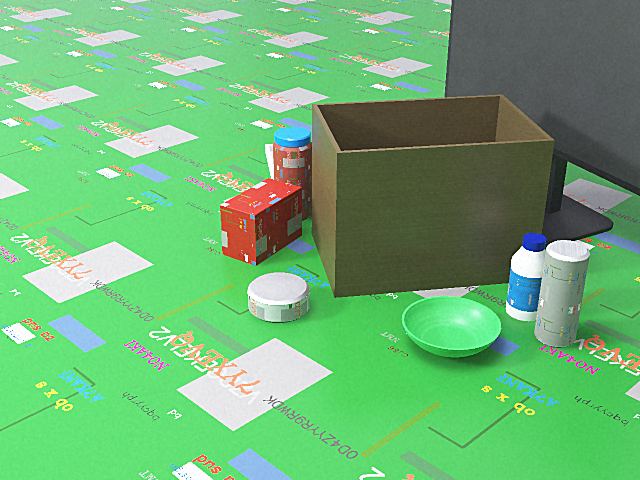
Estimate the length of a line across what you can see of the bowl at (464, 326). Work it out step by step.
Real span ≈ 12.3 cm
Edge pixels: (404, 326), (500, 326)
Apparent span = 500 − 404 = 96 px
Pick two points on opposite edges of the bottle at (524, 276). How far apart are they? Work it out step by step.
Real span ≈ 11.9 cm
Edge pixels: (519, 319), (531, 233)
Apparent span = √((531 − 519)² + (319 − 233)²) = 87 px
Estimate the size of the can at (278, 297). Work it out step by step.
Real span ≈ 8.2 cm
Edge pixels: (248, 297), (309, 297)
Apparent span = 309 − 248 = 61 px
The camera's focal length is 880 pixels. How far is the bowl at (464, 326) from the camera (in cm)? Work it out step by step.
Distance = focal length × real span / apparent span = 880 × 12.3 / 96 = 112.8 cm
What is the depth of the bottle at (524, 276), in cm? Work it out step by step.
Distance = focal length × real span / apparent span = 880 × 11.9 / 87 = 120.4 cm
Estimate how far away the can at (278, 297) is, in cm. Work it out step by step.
Distance = focal length × real span / apparent span = 880 × 8.2 / 61 = 118.3 cm
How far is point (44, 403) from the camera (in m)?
1.026
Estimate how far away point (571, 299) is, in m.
1.097
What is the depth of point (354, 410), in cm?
101.8
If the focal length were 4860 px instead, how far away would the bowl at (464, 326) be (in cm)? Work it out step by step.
Distance = focal length × real span / apparent span = 4860 × 12.3 / 96 = 622.7 cm
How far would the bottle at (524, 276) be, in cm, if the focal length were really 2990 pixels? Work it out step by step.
Distance = focal length × real span / apparent span = 2990 × 11.9 / 87 = 409.0 cm
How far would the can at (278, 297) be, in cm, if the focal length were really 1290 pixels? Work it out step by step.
Distance = focal length × real span / apparent span = 1290 × 8.2 / 61 = 173.4 cm
